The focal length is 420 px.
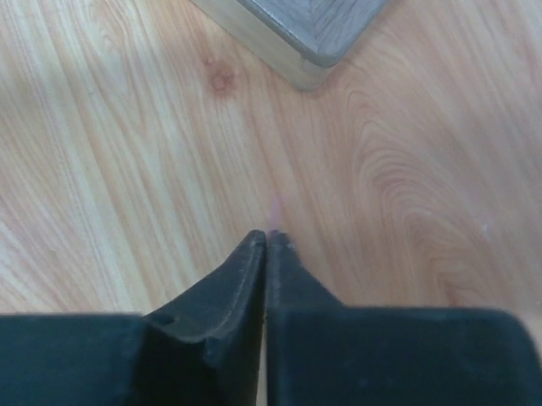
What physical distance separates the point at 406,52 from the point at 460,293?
104mm

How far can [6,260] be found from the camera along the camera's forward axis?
0.450 ft

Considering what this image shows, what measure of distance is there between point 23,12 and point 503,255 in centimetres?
21.0

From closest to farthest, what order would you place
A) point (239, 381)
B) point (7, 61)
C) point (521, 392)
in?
point (521, 392), point (239, 381), point (7, 61)

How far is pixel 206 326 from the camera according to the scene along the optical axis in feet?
0.230

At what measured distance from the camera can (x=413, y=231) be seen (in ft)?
0.547

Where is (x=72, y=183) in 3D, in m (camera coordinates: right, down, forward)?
(-0.068, -0.007, 0.144)

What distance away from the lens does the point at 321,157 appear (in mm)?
163

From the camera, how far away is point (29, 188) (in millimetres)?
141

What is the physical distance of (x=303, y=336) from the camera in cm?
3.2

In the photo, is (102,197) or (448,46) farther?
(448,46)

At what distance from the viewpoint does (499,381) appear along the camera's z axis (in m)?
0.030

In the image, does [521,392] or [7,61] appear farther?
[7,61]

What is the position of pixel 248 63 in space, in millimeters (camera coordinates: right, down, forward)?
(-9, -55, 163)

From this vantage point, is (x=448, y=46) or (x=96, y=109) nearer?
(x=96, y=109)

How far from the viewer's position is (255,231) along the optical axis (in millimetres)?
145

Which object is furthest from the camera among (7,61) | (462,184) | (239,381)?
(462,184)

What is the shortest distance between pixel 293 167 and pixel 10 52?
0.108 m

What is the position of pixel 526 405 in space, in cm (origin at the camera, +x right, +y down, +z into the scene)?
(1.8, 1.4, 2.9)

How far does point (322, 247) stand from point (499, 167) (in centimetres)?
9.0

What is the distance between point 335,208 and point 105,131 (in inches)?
3.53

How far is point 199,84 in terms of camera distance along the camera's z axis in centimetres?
15.8

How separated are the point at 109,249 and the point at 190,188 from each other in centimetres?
3.5
